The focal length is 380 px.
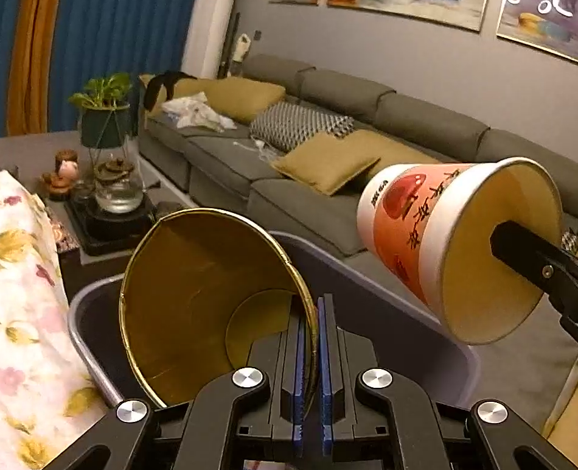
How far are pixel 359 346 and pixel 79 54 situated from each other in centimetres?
333.6

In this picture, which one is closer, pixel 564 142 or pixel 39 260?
pixel 39 260

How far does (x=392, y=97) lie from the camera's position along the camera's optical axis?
6.575ft

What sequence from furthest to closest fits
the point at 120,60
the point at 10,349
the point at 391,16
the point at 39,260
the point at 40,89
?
the point at 120,60, the point at 40,89, the point at 391,16, the point at 39,260, the point at 10,349

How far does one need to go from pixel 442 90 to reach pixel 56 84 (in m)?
2.919

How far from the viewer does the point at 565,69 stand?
1383 millimetres

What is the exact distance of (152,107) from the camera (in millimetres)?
2512

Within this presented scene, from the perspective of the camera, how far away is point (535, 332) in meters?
0.560

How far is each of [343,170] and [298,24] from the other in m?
1.653

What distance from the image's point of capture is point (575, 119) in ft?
4.656

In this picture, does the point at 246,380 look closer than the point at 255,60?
Yes

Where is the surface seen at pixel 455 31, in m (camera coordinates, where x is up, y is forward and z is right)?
(1.184, 1.770, 0.961)

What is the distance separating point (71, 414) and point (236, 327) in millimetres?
145

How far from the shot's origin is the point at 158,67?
3.017m

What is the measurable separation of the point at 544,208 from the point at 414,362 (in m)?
0.212

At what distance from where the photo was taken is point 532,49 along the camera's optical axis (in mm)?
1485

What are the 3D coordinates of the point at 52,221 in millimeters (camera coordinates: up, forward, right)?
(30, 892, -667)

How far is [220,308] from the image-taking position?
0.500ft

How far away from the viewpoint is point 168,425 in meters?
0.075

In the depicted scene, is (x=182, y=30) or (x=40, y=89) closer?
(x=40, y=89)

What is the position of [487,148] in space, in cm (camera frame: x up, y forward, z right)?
(42.5, 163.3, 98.8)

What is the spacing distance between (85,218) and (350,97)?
1735 millimetres

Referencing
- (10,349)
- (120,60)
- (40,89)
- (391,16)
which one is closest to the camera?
(10,349)
